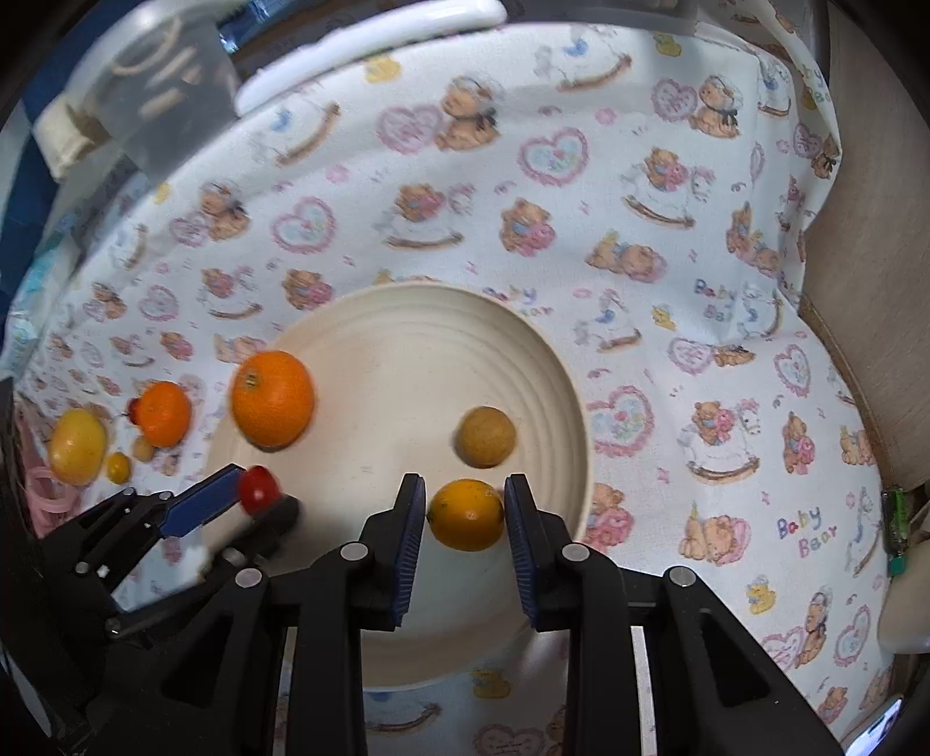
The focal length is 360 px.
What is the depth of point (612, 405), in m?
0.15
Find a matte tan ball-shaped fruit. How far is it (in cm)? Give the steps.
Position in the image: (486, 437)
Edges: (463, 416), (506, 459)
Size in the image = sqrt((506 - 463)^2 + (459 - 416)^2) = 61 px
True size ≈ 2.5 cm
Distance from the camera = focal length * true size / size in the image = 360 * 2.5 / 61 = 14.8 cm
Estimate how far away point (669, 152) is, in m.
0.13
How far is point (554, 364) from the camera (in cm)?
14.6
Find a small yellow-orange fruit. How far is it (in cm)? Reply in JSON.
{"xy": [467, 513], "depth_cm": 11.7}
